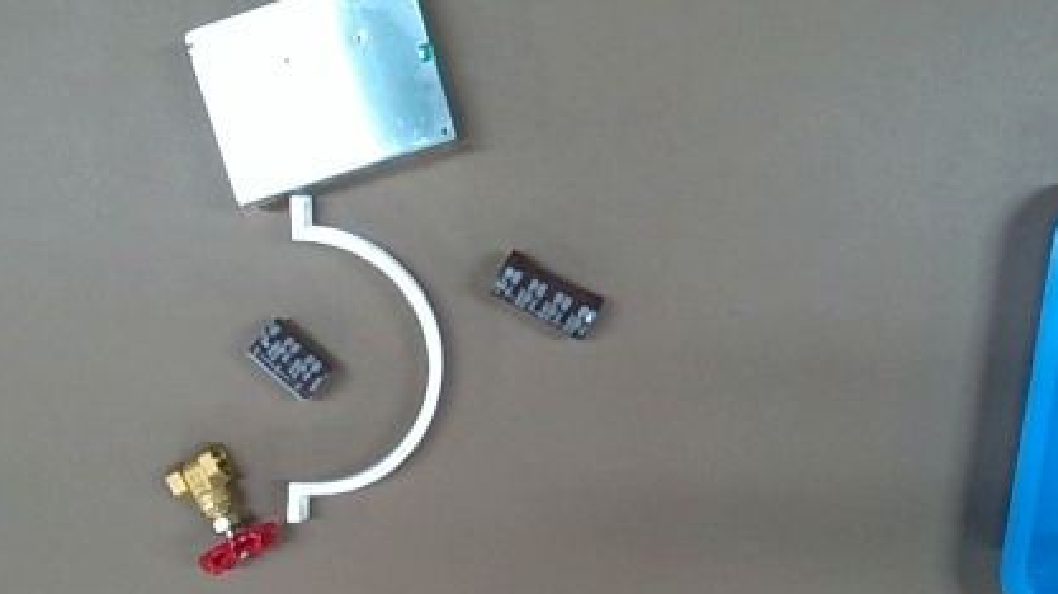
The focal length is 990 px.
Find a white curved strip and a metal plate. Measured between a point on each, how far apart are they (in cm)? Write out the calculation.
White curved strip: at (308, 234), depth ≈ 57.3 cm
Metal plate: at (318, 82), depth ≈ 54.4 cm
Gap in the image plane ≈ 8.0 cm
Depth gap = 57.3 − 54.4 = 2.9 cm
Distance = √(gap in the image plane² + depth gap²) = √(8.0² + 2.9²) = 8.5 cm
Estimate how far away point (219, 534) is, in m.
0.635
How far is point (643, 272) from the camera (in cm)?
59.1
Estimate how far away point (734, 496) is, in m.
0.613
